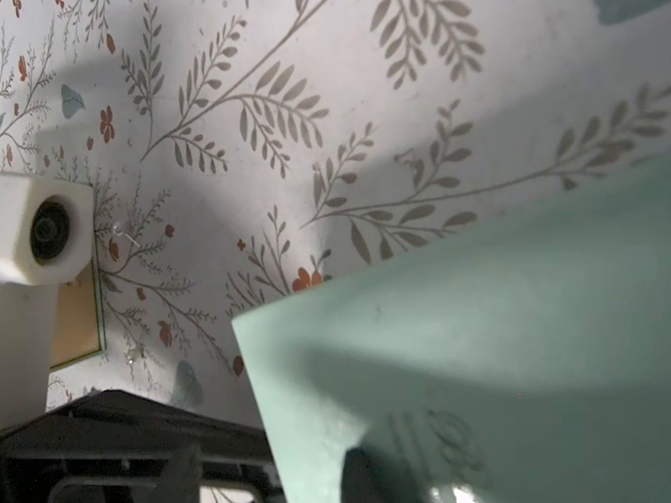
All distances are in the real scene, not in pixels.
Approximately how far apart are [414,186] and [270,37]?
0.07 m

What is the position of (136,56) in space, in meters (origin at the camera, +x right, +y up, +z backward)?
(-0.088, 0.080, -0.190)

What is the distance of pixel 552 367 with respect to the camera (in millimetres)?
73

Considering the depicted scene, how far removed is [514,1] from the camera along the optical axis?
9.9 centimetres

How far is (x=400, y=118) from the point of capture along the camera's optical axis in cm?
11.9

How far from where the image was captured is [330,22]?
0.13 m

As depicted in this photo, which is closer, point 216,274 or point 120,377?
point 216,274

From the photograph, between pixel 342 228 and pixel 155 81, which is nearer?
pixel 342 228

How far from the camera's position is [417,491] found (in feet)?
0.28

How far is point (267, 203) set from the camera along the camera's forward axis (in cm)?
15.5

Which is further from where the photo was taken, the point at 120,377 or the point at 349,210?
the point at 120,377

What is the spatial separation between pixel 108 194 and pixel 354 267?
155 millimetres

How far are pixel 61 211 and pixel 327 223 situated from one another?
0.08 metres

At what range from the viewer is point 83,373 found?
0.29 meters

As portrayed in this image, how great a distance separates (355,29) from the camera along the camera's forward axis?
0.12m

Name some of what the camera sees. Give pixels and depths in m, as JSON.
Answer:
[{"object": "box", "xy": [602, 379], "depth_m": 0.070}]

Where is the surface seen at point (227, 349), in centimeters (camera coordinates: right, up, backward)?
(-4.4, -3.5, -18.3)

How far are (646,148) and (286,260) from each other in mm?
98
